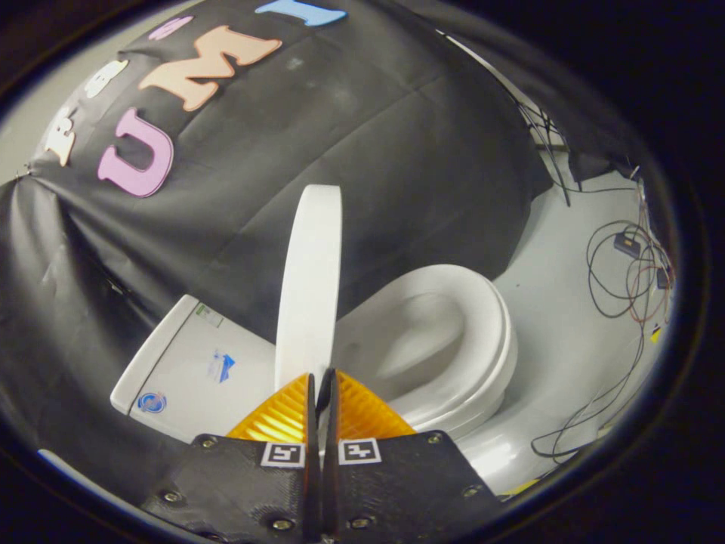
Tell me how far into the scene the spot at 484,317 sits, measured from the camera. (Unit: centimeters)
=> 30.9 cm.
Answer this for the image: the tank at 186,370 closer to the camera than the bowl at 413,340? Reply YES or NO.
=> YES.
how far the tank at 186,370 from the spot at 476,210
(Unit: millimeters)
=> 821 mm.
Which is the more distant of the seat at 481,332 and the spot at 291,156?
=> The spot at 291,156.
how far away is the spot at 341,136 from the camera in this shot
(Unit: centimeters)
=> 54.0 cm.
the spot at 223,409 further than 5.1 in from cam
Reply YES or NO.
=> YES.
